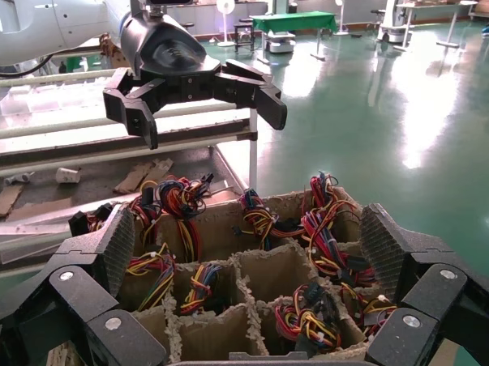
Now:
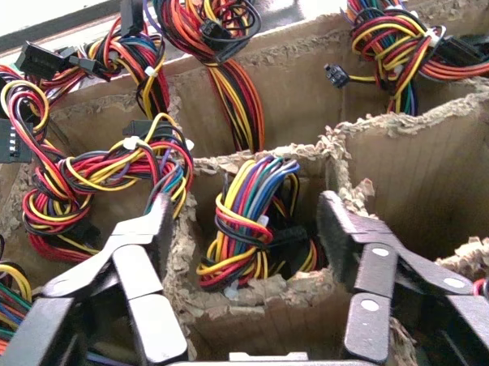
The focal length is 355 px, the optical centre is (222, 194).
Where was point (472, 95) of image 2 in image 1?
[287, 244]
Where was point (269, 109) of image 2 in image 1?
[204, 242]
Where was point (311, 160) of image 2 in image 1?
[225, 267]
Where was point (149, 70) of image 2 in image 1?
[153, 221]
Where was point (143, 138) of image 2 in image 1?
[157, 252]
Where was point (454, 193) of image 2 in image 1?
[287, 287]
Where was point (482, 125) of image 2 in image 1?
[291, 256]
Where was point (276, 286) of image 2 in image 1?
[212, 314]
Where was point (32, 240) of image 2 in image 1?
hidden
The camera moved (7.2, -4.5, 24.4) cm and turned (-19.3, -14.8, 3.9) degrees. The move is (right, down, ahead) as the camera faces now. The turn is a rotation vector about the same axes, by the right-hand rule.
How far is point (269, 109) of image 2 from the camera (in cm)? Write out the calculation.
In image 1: (204, 242)
Lens distortion: small
Corrected for the turn = (204, 242) rotated by (19.3, 14.8, -3.9) degrees = (297, 118)
Disparity in x = 297 - 269 = 28 px
Pixels from centre = 297 - 222 = 75 px
Depth = (focal length * move right - pixels from centre * move ahead) / disparity = (355 * 7.2 - 75 * 24.4) / 28 = (2556 - 1830) / 28 = 726 / 28 = 25.9 cm
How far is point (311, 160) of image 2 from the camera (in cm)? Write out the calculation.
In image 1: (225, 267)
Lens distortion: small
Corrected for the turn = (225, 267) rotated by (19.3, 14.8, -3.9) degrees = (320, 142)
Disparity in y = 142 - 160 = -18 px
Pixels from centre = 142 - 194 = -52 px
Depth = (focal length * move down - pixels from centre * move ahead) / disparity = (355 * (-4.5) - (-52) * 24.4) / (-18) = (-1597.5 - (-1268.8)) / (-18) = -328.7 / (-18) = 18.3 cm
